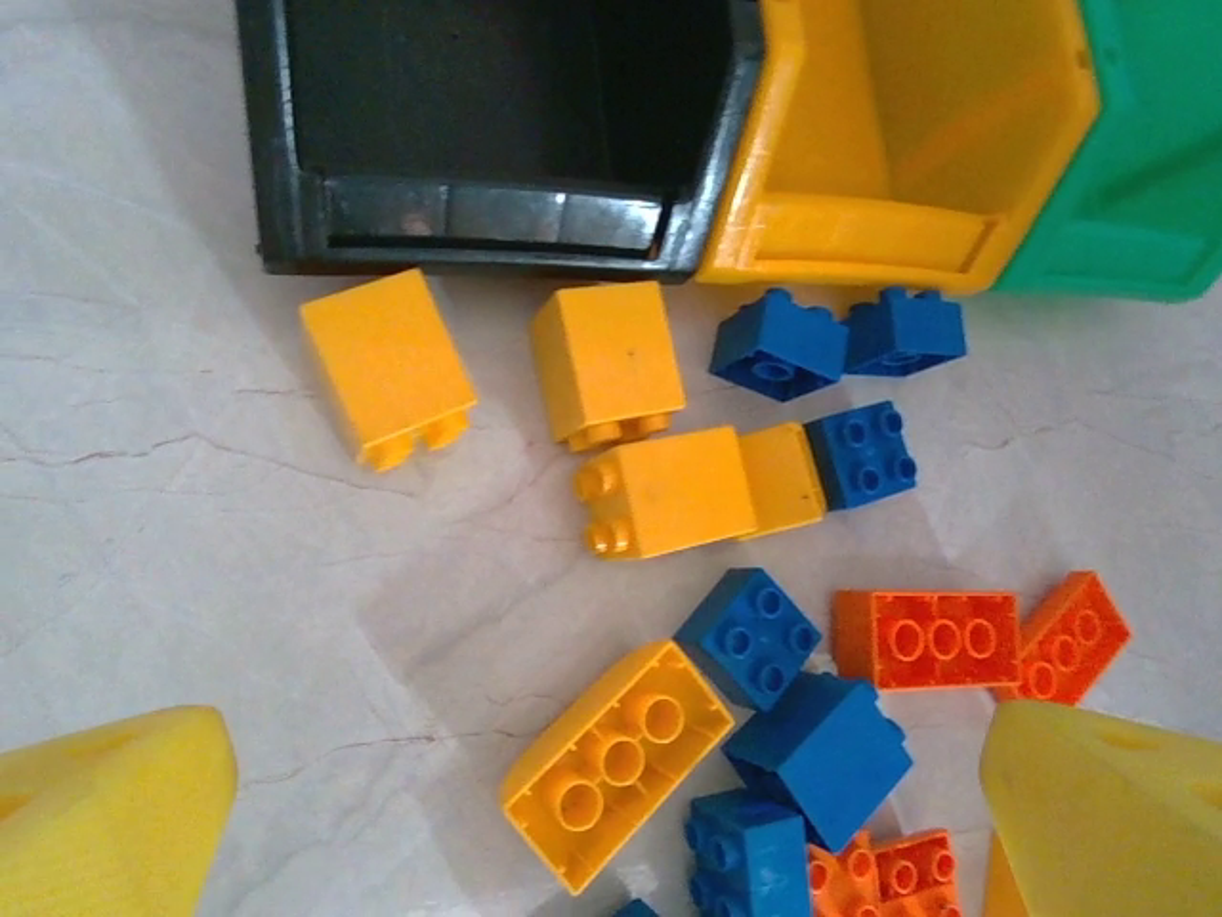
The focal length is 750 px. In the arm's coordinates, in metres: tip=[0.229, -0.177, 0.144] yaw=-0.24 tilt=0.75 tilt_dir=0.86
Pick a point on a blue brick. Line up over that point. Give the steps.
Blue brick: pixel (745, 635)
Where the gripper would land: (425, 673)
Offset right in the image ≈ 0.090 m
Offset up in the image ≈ 0.010 m
Image right, in the arm's axes = (cos(yaw), sin(yaw)) = (cos(-0.24), sin(-0.24)) = (0.971, -0.238)
Image up, in the arm's axes = (-sin(yaw), cos(yaw)) = (0.238, 0.971)
Move = offset right × image right + offset up × image up = 0.090 × (0.971, -0.238) + 0.010 × (0.238, 0.971) = (0.090, -0.012) m
New position = tip + move = (0.229, -0.177) + (0.090, -0.012) = (0.319, -0.189) m
Distance to move = √(0.090² + (-0.012)²) = 0.091 m
Already lined up (within 0.02 m)? 0.091 ≥ 0.02, so no
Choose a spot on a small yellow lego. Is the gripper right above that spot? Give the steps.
Small yellow lego: pixel (384, 348)
Where the gripper would land: (425, 673)
Offset right in the image ≈ -0.019 m
Offset up in the image ≈ 0.081 m
Image right, in the arm's axes = (cos(yaw), sin(yaw)) = (cos(-0.24), sin(-0.24)) = (0.971, -0.238)
Image up, in the arm's axes = (-sin(yaw), cos(yaw)) = (0.238, 0.971)
Move = offset right × image right + offset up × image up = -0.019 × (0.971, -0.238) + 0.081 × (0.238, 0.971) = (0.001, 0.083) m
New position = tip + move = (0.229, -0.177) + (0.001, 0.083) = (0.230, -0.094) m
Distance to move = √(0.001² + 0.083²) = 0.083 m
Lined up (within 0.02 m)? 0.083 ≥ 0.02, so no
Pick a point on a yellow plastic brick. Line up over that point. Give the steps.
Yellow plastic brick: pixel (604, 765)
Where the gripper would land: (425, 673)
Offset right in the image ≈ 0.047 m
Offset up in the image ≈ -0.024 m
Image right, in the arm's axes = (cos(yaw), sin(yaw)) = (cos(-0.24), sin(-0.24)) = (0.971, -0.238)
Image up, in the arm's axes = (-sin(yaw), cos(yaw)) = (0.238, 0.971)
Move = offset right × image right + offset up × image up = 0.047 × (0.971, -0.238) + (-0.024) × (0.238, 0.971) = (0.040, -0.034) m
New position = tip + move = (0.229, -0.177) + (0.040, -0.034) = (0.269, -0.211) m
Distance to move = √(0.040² + (-0.034)²) = 0.052 m
Already lined up (within 0.02 m)? 0.052 ≥ 0.02, so no
